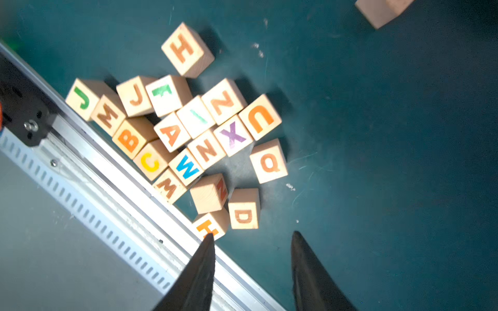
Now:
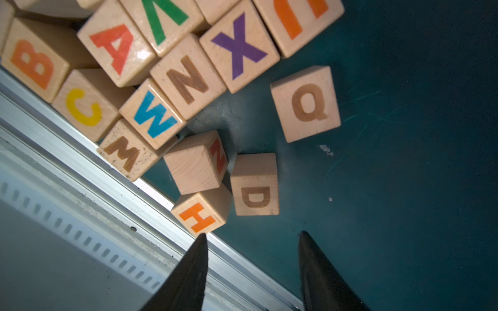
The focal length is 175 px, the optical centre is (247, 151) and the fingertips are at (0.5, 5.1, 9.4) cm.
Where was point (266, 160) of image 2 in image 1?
[251, 193]
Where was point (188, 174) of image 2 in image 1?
[203, 201]
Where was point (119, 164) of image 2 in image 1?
[164, 194]
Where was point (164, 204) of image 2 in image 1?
[185, 222]
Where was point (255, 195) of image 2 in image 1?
[243, 215]
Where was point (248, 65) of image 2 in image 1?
[237, 143]
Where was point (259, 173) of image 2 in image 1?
[244, 201]
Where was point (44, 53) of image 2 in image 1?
[135, 135]
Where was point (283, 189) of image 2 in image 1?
[265, 212]
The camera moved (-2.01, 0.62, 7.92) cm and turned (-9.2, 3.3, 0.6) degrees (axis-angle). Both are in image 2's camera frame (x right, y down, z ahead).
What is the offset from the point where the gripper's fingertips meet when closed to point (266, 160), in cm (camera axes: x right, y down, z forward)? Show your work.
Same point in image 1: (251, 193)
Lens distortion: small
Without the rotation = (251, 193) rotated by (9.2, -3.3, -0.6) degrees = (241, 164)
Shift in x = 241 − 266 = -25 px
Pixels from centre = 241 − 247 = -6 px
Depth = (focal length × move right − pixels from centre × move ahead) ÷ shift = (175 × (-2.01) − (-6) × 7.92) ÷ (-25) = (-351.75 − (-47.52)) ÷ (-25) = -304.23 ÷ (-25) = 12.2 cm
Right of the camera = (x − centre x) × depth ÷ focal length = (266 − 247) × 12.2 ÷ 175 = 1.3 cm
Down from the camera = (y − centre y) × depth ÷ focal length = (160 − 151) × 12.2 ÷ 175 = 0.6 cm
From the fingertips = (right, down, depth) − fingertips = (1.3, 0.6, 12.2) − (0.5, 5.1, 9.4) = (0.8, -4.5, 2.8) cm
Between the fingers? no
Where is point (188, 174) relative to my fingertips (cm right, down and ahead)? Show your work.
Same point in image 1: (203, 201)
Lens distortion: small
Without the rotation = (203, 201) rotated by (9.2, -3.3, -0.6) degrees = (194, 173)
Shift in x = 194 − 188 = 6 px, too small to triangulate
Estimated depth ≈ 11.1 cm
Right of the camera = (x − centre x) × depth ÷ focal length = (188 − 247) × 11.1 ÷ 175 = -3.7 cm
Down from the camera = (y − centre y) × depth ÷ focal length = (174 − 151) × 11.1 ÷ 175 = 1.5 cm
From the fingertips = (right, down, depth) − fingertips = (-3.7, 1.5, 11.1) − (0.5, 5.1, 9.4) = (-4.2, -3.6, 1.7) cm
Between the fingers? no
